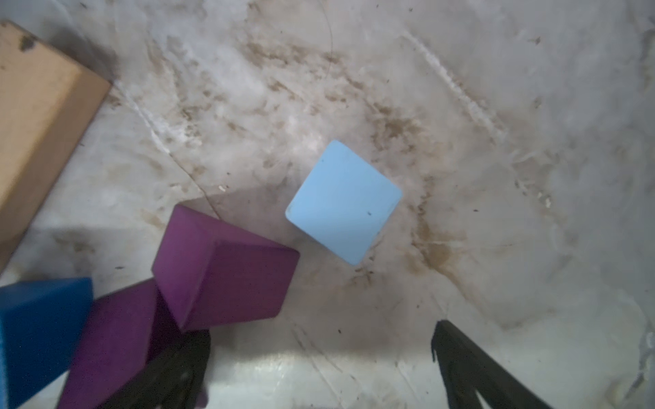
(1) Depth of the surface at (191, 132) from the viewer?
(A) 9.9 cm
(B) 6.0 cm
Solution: (A) 9.9 cm
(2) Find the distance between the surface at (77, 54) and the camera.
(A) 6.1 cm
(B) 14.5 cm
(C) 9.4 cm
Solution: (C) 9.4 cm
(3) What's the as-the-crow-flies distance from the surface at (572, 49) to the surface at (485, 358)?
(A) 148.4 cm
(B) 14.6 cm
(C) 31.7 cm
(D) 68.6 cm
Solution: (B) 14.6 cm
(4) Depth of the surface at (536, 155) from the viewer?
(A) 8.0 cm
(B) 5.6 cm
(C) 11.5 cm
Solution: (C) 11.5 cm
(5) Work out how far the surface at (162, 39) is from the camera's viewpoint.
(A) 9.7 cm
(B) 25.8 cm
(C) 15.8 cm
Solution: (A) 9.7 cm
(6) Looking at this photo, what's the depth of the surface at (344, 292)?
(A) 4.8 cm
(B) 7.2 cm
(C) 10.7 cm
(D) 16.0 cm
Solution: (C) 10.7 cm
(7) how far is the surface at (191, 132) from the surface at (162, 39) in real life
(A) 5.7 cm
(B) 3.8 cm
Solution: (B) 3.8 cm
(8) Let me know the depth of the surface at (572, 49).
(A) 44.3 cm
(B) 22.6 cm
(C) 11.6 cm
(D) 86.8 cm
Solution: (C) 11.6 cm
